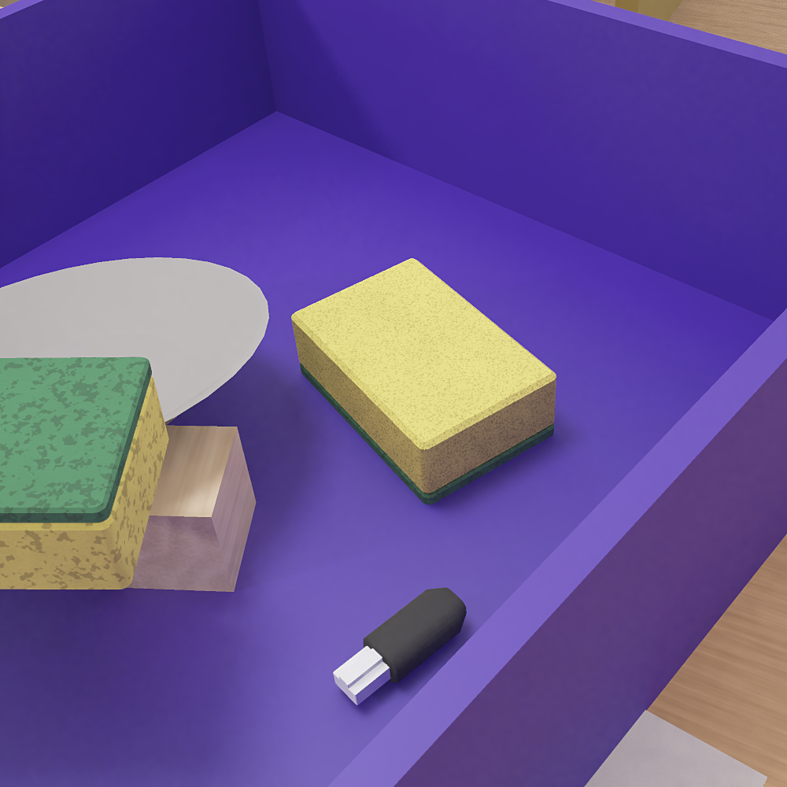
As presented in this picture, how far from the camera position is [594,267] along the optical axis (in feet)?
1.680

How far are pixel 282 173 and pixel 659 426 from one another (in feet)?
0.895

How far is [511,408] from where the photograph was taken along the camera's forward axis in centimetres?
40.5

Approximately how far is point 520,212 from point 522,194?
0.038 ft

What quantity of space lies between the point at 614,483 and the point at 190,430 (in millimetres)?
164

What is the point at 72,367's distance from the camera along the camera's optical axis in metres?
0.315

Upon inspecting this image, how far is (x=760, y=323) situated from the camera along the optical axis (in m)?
0.474

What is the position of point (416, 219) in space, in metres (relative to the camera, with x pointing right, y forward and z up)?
(0.012, 0.553, 0.091)

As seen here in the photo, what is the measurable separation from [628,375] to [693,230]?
0.077 meters

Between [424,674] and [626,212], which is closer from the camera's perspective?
[424,674]

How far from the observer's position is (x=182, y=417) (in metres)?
0.458

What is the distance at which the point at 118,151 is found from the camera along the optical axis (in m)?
0.573

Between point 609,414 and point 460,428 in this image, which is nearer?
point 460,428

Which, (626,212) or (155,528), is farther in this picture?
(626,212)

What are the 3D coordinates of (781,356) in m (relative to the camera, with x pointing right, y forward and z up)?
(0.106, 0.288, 0.010)

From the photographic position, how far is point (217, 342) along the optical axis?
0.419 m

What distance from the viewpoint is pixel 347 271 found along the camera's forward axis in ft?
1.722
